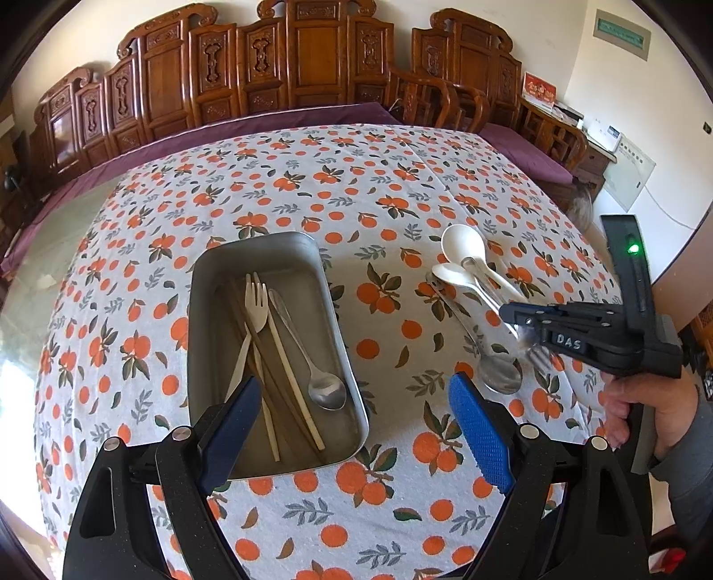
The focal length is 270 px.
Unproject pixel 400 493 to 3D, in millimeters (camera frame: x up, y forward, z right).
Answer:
(-154, 182, 36)

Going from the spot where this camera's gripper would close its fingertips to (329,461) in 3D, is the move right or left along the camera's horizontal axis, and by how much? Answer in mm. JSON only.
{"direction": "left", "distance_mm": 22}

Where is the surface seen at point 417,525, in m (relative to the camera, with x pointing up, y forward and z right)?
(-0.181, 0.165, 0.050)

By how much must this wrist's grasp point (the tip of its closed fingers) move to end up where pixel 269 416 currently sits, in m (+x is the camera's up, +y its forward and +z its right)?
(-0.060, 0.079, -0.072)

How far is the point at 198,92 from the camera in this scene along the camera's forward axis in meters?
0.79

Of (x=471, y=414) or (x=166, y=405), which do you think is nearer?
(x=471, y=414)

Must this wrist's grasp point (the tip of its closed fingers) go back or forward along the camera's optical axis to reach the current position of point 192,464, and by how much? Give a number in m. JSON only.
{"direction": "back", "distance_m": 0.068}

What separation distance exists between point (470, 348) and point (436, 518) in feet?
0.56

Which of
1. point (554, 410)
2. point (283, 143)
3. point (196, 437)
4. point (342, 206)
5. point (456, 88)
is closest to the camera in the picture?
point (196, 437)

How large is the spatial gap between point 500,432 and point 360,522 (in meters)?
0.16

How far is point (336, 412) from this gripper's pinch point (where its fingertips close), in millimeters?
107

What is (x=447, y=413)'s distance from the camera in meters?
0.22

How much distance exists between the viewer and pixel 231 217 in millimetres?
350

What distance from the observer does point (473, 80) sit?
0.99 meters

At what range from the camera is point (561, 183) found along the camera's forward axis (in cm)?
88.0

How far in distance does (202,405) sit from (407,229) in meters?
0.31

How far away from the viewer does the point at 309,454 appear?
197 mm

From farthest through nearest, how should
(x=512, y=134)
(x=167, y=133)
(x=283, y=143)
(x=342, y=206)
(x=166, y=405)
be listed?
(x=512, y=134), (x=167, y=133), (x=283, y=143), (x=342, y=206), (x=166, y=405)

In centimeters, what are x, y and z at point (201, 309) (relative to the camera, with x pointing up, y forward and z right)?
(-0.5, 22.4, -14.2)

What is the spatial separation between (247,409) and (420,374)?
17.8 centimetres

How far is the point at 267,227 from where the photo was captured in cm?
34.1

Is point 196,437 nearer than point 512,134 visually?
Yes

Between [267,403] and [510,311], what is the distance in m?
0.24

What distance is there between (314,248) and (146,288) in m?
0.23

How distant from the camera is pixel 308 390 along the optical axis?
0.721 feet

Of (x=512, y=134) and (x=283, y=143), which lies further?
(x=512, y=134)

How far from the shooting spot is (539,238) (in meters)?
0.39
